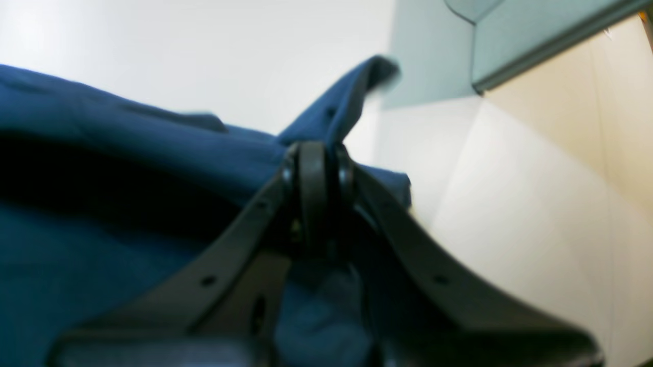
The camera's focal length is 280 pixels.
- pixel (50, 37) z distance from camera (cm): 19.7
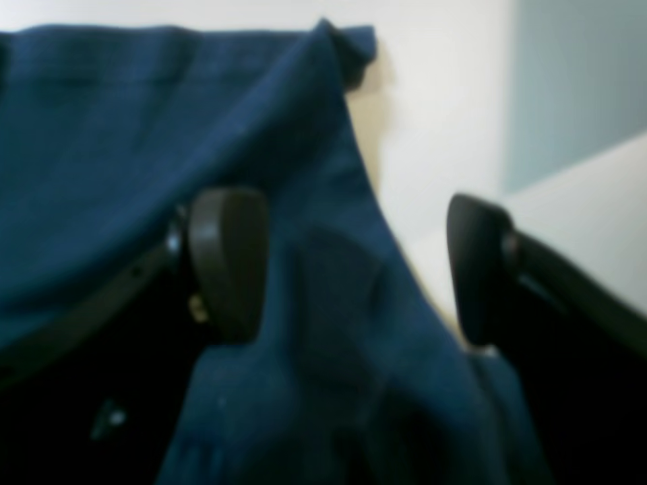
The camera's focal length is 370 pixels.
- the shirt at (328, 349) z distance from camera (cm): 11.9
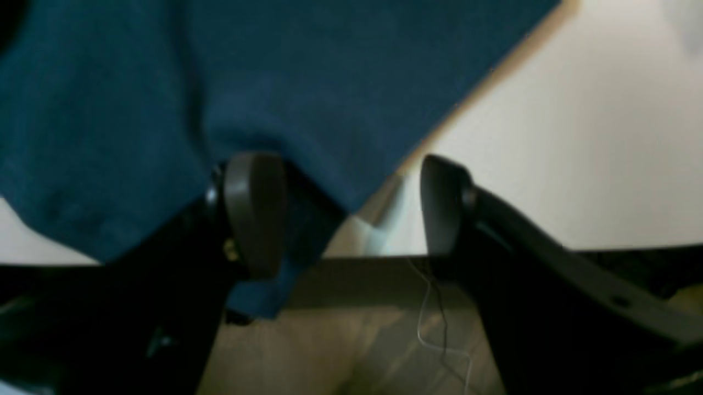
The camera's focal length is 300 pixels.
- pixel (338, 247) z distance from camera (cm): 13.1
